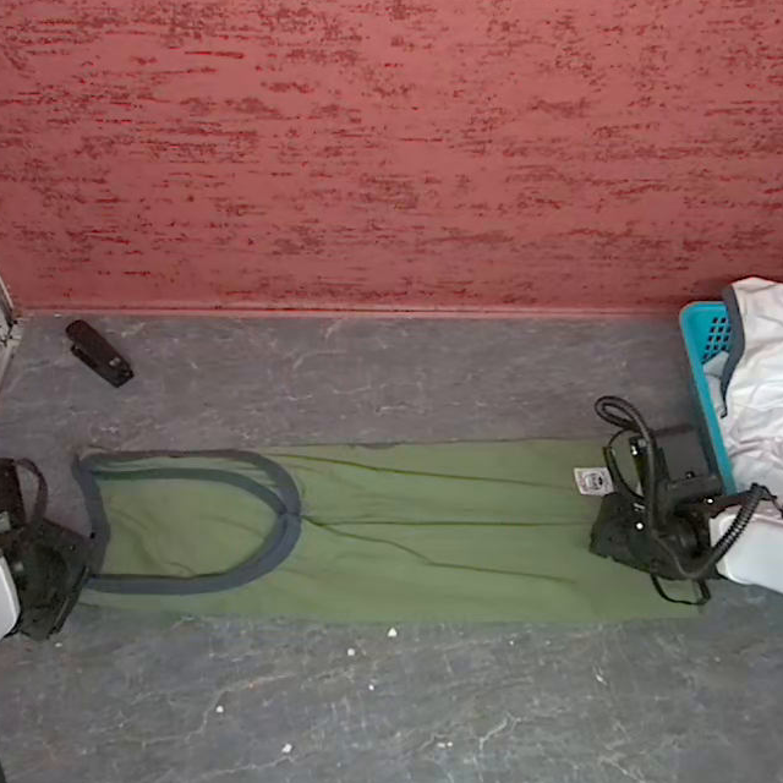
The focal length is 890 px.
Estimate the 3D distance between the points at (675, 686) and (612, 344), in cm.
48.4
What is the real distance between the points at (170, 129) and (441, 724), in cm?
72.9
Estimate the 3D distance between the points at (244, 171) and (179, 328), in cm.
25.4
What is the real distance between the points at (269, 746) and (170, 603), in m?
0.182
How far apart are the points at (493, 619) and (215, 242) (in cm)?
60.4
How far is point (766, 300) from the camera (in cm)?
110.4
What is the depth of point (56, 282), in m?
1.232
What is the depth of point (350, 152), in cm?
106.1
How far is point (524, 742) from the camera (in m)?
0.871
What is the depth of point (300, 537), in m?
0.994
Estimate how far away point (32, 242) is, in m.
1.176
